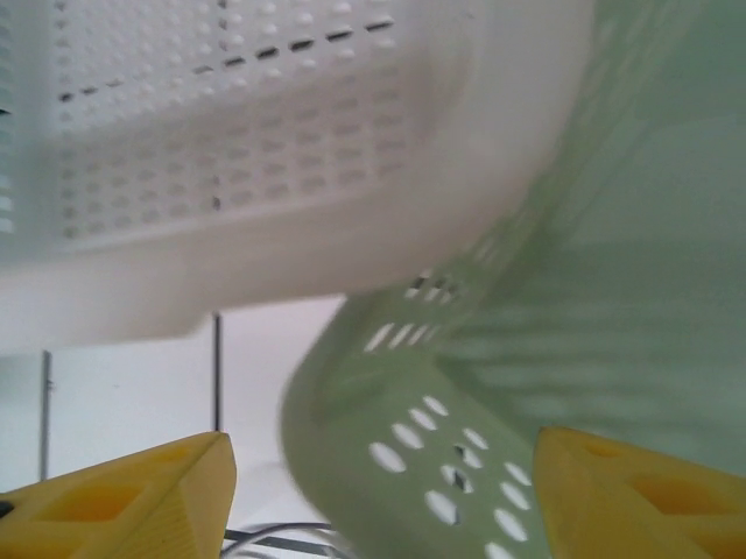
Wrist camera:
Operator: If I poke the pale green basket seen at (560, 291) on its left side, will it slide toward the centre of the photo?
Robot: no
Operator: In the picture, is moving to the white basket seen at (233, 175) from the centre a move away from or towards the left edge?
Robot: towards
